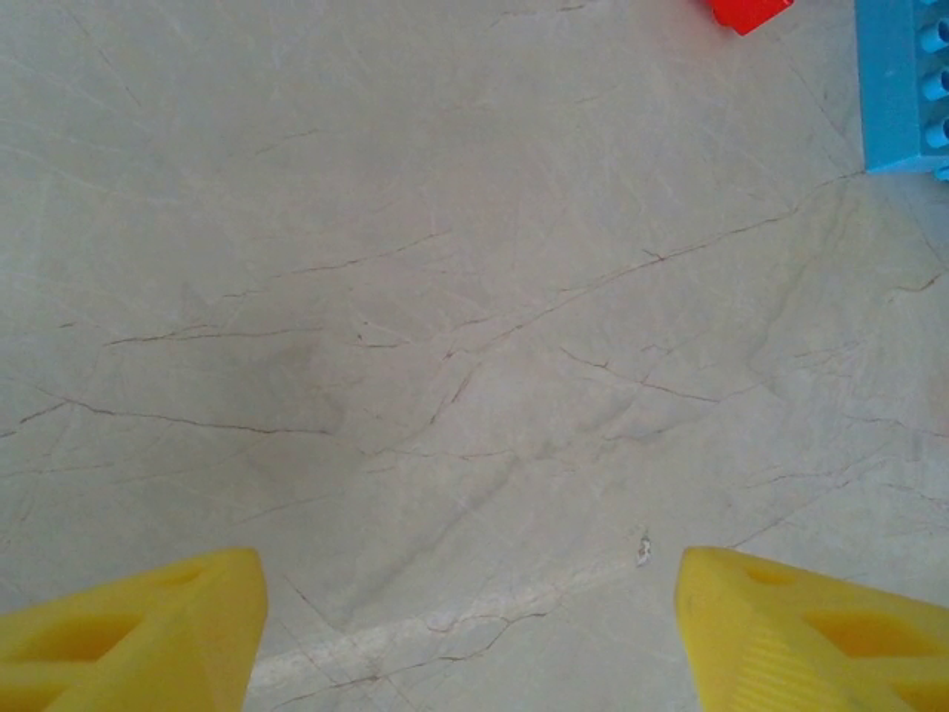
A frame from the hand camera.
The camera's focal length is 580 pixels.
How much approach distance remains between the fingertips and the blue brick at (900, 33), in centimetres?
Still 16.1 cm.
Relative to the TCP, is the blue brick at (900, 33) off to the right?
Yes
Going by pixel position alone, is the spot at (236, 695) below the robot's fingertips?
Yes.
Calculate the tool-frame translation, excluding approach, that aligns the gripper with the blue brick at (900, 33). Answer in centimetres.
You'd move 15.0 cm to the right and 8.6 cm up.
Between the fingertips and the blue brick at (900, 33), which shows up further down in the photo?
The fingertips are further down in the photo.
